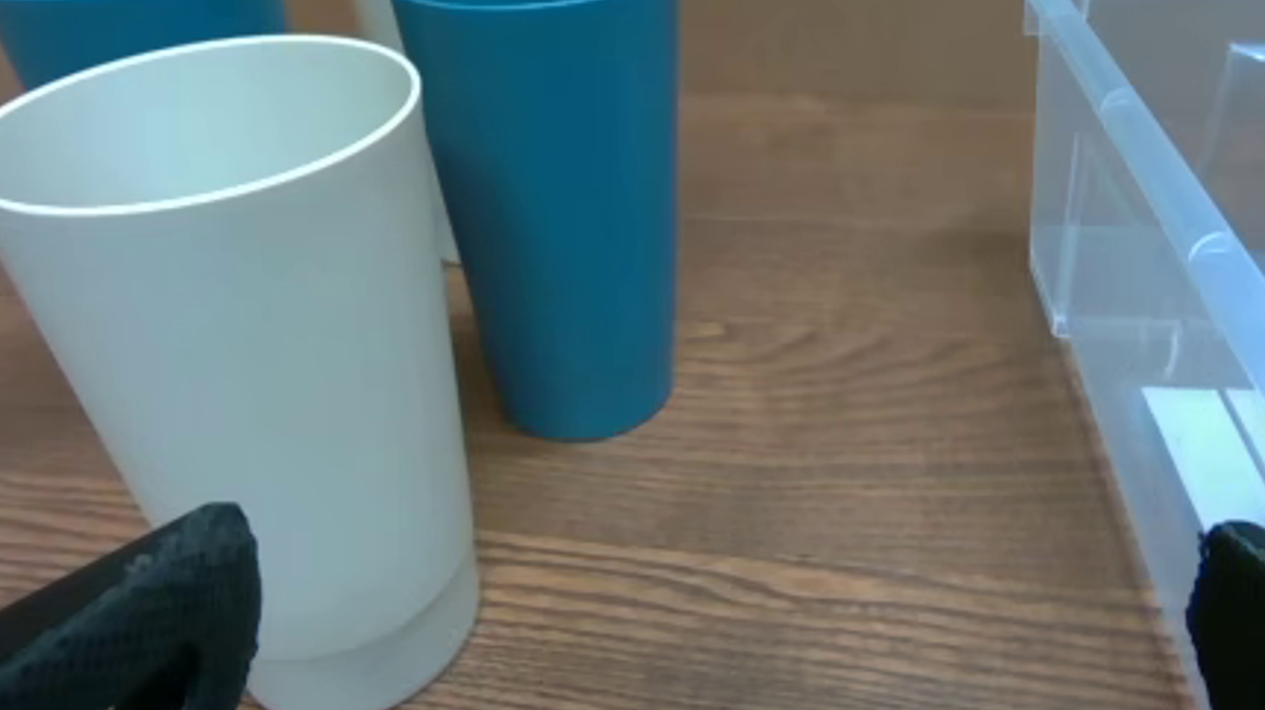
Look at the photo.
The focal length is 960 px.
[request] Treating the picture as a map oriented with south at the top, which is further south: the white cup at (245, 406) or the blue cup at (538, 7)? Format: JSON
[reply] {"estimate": "the blue cup"}
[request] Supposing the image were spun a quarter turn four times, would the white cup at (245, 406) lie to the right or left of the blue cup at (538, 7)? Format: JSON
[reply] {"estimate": "left"}
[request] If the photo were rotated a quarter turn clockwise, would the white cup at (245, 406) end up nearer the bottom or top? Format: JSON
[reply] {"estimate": "top"}
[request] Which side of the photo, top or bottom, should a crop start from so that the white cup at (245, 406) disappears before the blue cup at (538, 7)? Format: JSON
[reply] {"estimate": "bottom"}
